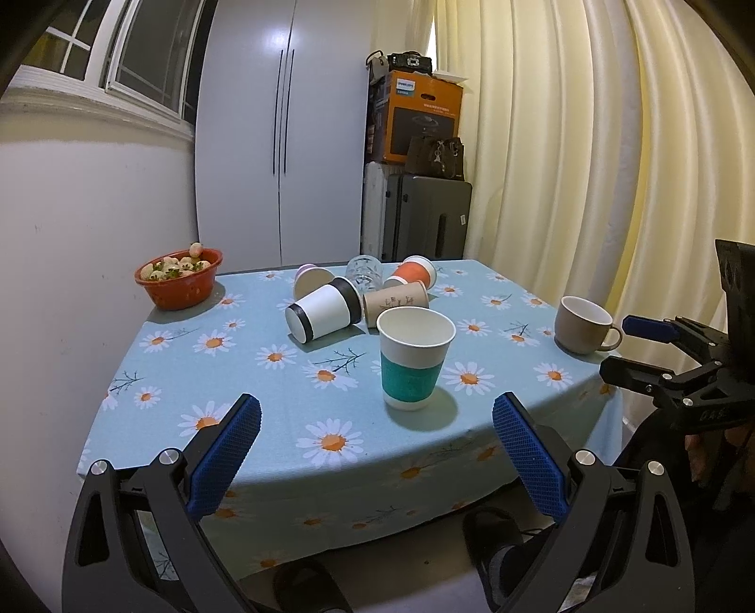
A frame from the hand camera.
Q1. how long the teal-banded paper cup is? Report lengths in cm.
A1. 10.6

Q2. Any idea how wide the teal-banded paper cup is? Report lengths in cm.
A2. 6.0

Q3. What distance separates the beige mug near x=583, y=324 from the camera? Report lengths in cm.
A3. 36.2

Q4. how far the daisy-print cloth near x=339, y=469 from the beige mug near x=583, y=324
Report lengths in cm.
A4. 38.7

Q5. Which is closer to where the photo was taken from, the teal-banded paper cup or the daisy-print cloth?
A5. daisy-print cloth

